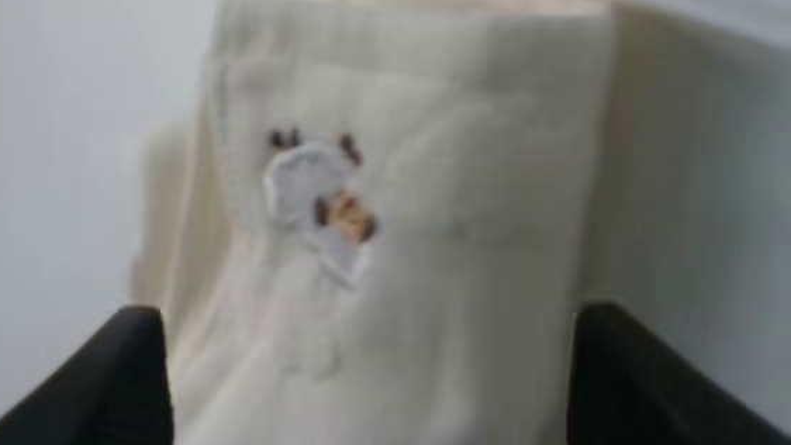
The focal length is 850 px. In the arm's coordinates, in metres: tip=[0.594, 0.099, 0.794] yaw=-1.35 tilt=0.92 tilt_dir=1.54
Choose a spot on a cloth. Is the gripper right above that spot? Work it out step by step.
Cloth: at (463, 82)
Spot straight below the gripper: (633, 228)
Error right in the picture ≈ -0.019 m
Error up in the picture ≈ 0.029 m
Picture right, in the arm's axes = (cos(yaw), sin(yaw)) = (cos(-1.35), sin(-1.35)) = (0.219, -0.976)
Picture up, in the arm's axes = (-sin(yaw), cos(yaw)) = (0.976, 0.219)
Move = error right · picture right + error up · picture up = -0.019 · (0.219, -0.976) + 0.029 · (0.976, 0.219) = (0.024, 0.025) m
New position = tip + move = (0.594, 0.099) + (0.024, 0.025) = (0.618, 0.124) m
Distance to move = √(0.024² + 0.025²) = 0.035 m
Lined up (within 0.02 m)? 0.035 ≥ 0.02, so no
